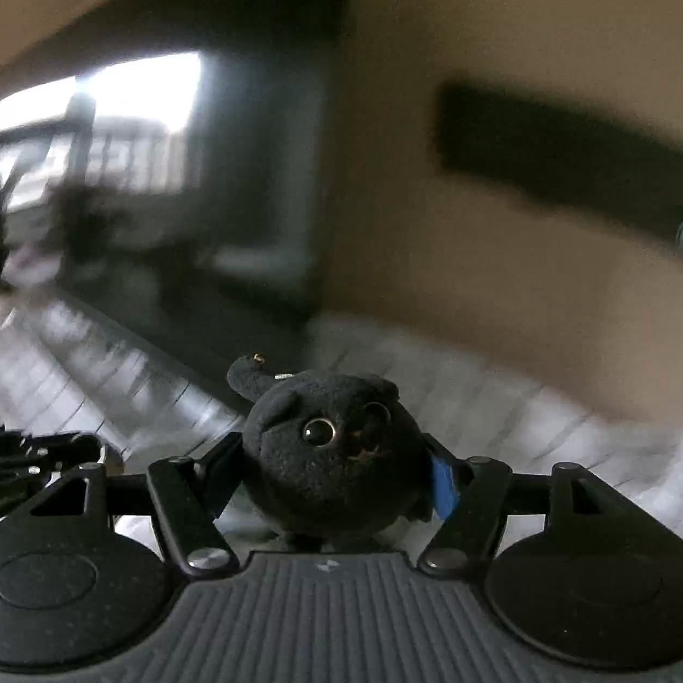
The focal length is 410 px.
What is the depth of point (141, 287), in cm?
38.3
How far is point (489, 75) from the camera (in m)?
0.244
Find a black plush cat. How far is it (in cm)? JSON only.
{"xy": [336, 454], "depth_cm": 10.6}
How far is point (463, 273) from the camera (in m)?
0.338
